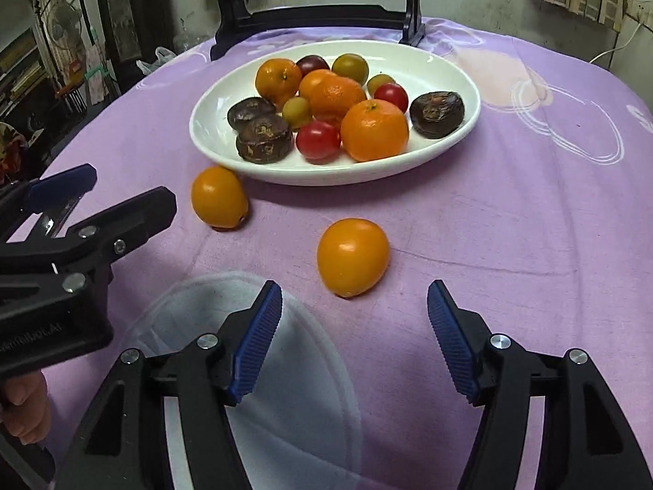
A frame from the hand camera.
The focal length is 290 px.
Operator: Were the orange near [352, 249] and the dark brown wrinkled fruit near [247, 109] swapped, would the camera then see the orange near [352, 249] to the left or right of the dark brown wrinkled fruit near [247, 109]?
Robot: left
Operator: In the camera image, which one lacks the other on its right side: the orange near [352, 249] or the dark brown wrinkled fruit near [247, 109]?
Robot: the orange
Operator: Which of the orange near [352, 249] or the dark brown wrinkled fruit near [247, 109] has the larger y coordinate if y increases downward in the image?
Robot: the orange
